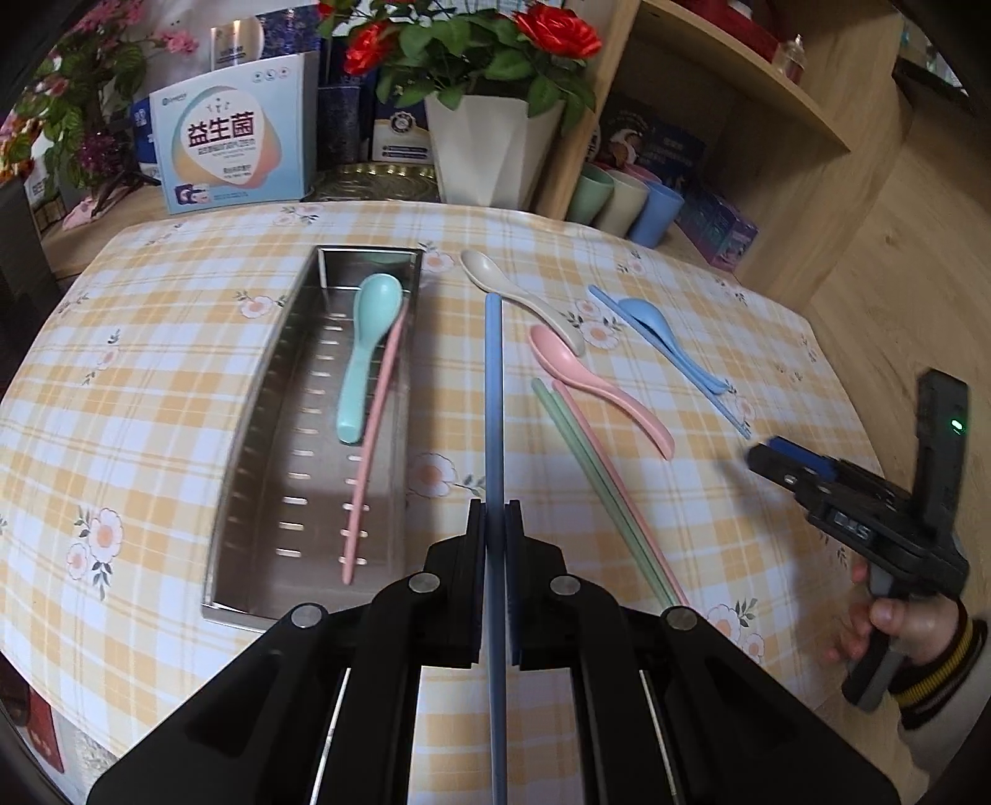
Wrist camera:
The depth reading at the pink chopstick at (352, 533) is eight inches.
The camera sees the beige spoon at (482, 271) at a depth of thirteen inches.
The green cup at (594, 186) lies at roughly seventeen inches from the camera.
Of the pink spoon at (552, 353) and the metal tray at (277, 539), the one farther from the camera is the pink spoon.
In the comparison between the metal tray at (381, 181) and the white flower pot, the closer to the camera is the white flower pot.
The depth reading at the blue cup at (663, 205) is nineteen inches.
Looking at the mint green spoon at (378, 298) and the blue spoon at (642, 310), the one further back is the blue spoon.
